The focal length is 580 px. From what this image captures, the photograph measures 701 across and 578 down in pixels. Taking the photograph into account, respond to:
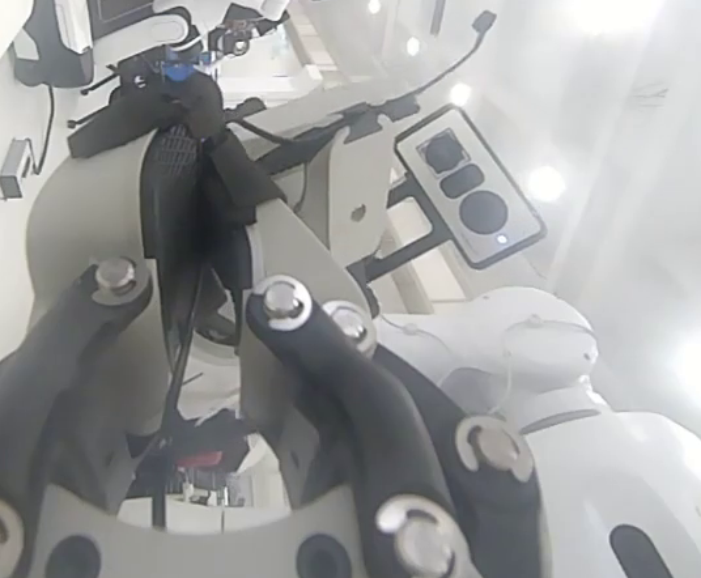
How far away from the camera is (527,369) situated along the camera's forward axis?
0.622 m

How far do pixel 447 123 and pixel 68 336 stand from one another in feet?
0.683

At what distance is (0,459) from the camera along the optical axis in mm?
69

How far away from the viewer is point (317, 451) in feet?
0.295

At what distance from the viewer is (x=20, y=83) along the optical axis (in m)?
2.270

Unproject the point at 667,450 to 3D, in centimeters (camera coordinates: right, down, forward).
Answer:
(21.3, 10.1, 52.2)

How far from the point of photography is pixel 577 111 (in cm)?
463.2

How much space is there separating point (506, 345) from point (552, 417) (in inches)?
2.68

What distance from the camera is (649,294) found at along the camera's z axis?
4.381 m

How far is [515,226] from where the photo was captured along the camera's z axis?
0.258m

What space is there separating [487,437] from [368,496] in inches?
0.78

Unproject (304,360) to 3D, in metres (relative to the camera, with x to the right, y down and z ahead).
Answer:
(-0.008, 0.009, 0.089)

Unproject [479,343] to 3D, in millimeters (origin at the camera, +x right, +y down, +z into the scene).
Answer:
(110, 39, 618)

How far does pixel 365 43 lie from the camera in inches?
252.98

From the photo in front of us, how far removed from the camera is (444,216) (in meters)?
0.263
